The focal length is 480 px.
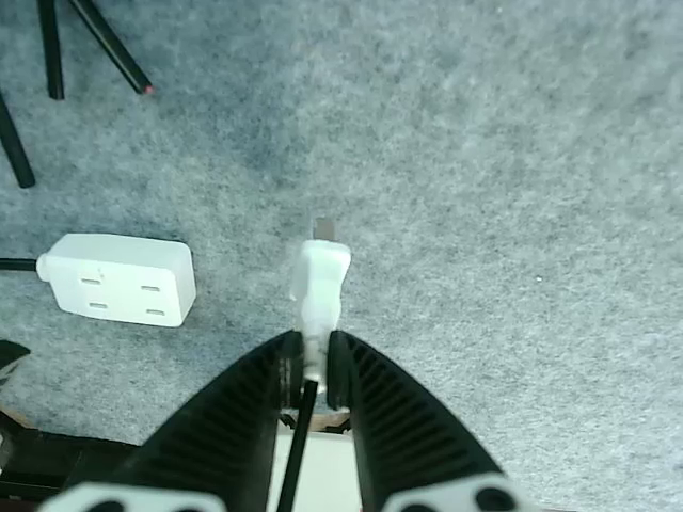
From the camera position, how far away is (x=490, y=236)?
7.06 inches

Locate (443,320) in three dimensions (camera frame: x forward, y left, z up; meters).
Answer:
(0.206, -0.039, -0.027)

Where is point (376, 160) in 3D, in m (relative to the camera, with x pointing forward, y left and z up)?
(0.160, -0.008, 0.032)

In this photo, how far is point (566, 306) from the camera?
199mm

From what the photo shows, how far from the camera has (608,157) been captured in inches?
6.24

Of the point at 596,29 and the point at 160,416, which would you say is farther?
the point at 160,416

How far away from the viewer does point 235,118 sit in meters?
0.15

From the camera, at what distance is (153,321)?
7.25 inches

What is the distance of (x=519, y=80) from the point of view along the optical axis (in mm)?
144

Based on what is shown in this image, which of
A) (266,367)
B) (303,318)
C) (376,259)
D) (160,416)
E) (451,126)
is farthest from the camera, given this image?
(160,416)

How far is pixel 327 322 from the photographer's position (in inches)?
5.13

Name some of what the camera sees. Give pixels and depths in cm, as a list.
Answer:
- white two-prong plug (318,280): 13.3 cm

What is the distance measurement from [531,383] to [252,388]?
0.17 metres

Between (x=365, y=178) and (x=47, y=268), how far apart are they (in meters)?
0.12

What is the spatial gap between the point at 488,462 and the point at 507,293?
12.2 cm

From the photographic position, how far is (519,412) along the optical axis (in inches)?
9.51

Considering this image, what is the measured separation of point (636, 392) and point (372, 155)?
178 mm

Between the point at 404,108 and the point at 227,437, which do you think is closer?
the point at 227,437
